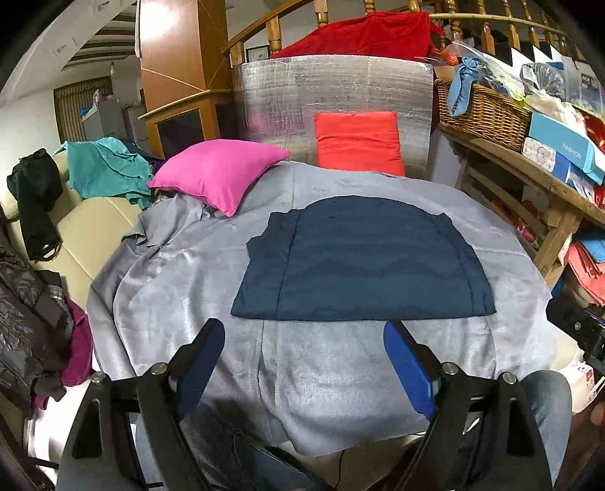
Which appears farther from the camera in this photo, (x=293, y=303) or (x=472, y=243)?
(x=472, y=243)

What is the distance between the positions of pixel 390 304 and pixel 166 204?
29.54 inches

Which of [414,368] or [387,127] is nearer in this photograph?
[414,368]

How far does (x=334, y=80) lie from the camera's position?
2.856ft

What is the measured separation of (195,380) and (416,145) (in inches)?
51.23

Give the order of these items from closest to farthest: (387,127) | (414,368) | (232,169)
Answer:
1. (414,368)
2. (232,169)
3. (387,127)

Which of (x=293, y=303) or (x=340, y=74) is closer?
(x=293, y=303)

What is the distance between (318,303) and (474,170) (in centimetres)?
122.5

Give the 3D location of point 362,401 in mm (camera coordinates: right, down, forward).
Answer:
(88, 207, 286)

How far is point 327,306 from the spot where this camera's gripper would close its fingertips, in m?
0.225

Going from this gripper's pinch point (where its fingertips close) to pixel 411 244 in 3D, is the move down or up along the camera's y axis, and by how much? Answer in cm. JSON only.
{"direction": "up", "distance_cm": 6.3}

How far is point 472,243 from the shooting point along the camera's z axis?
1.640ft

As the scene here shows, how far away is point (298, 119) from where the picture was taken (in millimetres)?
1031

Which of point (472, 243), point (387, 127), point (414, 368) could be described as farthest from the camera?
point (387, 127)

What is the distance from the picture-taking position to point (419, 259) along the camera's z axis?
37.2 centimetres

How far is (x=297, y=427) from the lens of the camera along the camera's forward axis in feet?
0.960

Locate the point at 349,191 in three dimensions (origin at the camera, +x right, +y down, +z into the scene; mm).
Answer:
(165, -237, 776)

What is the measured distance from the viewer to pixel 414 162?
1.067m

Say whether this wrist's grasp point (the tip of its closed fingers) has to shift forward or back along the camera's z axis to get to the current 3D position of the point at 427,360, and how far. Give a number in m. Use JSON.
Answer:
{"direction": "back", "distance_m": 0.051}

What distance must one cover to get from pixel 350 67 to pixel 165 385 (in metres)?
1.254

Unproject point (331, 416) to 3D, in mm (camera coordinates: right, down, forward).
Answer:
(43, 233, 285)

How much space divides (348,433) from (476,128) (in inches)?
39.94

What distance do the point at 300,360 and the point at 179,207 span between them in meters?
0.650

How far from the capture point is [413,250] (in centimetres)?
38.6

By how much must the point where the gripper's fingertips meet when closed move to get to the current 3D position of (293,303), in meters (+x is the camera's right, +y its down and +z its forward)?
(-0.013, 0.033, 0.226)

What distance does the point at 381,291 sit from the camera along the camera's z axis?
345 millimetres

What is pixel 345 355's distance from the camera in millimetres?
331
